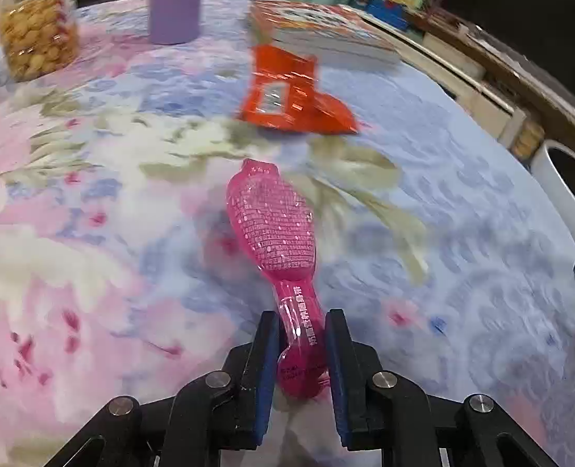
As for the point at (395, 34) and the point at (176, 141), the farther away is the point at (395, 34).
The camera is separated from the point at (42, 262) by 11.7 cm.
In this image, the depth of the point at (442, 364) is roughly 12.1 cm.
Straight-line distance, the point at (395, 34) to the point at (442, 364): 157.7 cm.
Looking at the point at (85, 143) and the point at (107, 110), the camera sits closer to the point at (85, 143).
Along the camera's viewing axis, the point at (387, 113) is 25.1 cm out.
